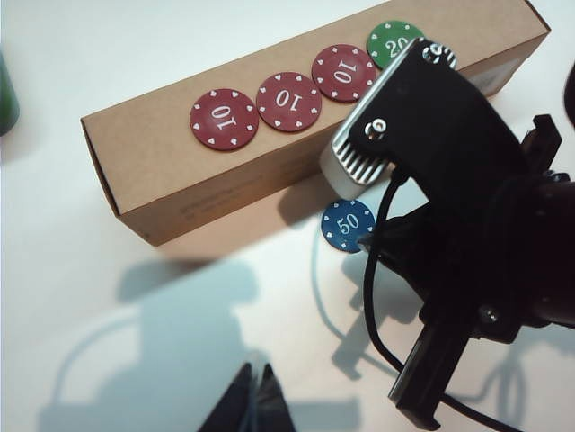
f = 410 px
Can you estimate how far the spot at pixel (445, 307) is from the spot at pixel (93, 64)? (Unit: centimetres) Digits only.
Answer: 30.4
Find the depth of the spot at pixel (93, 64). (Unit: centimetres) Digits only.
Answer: 31.6
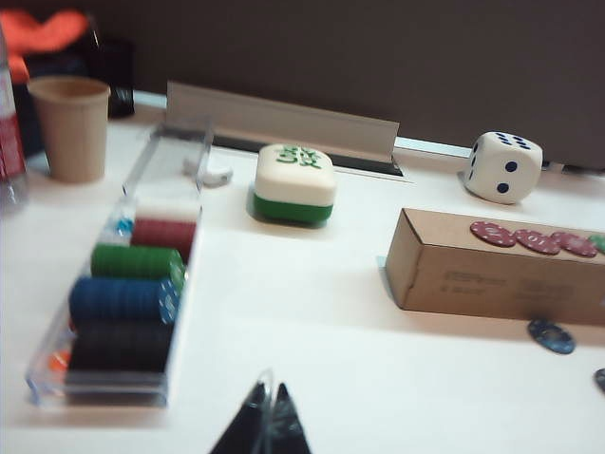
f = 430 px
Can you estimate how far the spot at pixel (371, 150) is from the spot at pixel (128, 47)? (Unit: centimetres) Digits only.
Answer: 40.0
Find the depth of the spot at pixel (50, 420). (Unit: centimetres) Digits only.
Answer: 24.5
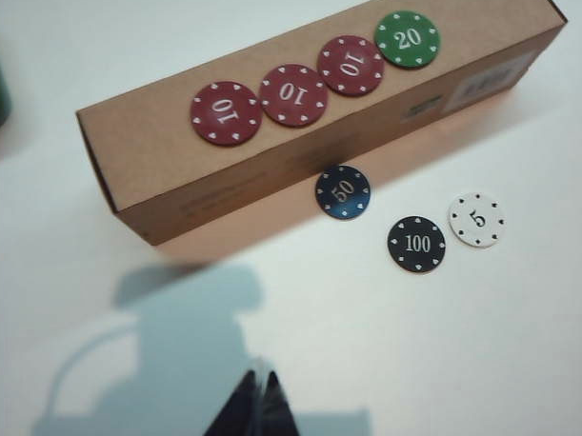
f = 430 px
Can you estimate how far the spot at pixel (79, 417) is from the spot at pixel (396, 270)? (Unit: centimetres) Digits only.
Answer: 21.2
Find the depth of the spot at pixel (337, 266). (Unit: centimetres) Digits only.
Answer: 28.6
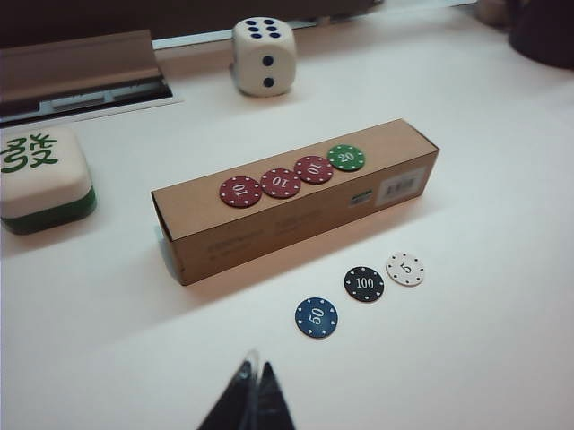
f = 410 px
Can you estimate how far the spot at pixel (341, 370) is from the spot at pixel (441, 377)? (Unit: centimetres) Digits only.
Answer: 8.6
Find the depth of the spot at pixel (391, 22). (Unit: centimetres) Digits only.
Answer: 79.1
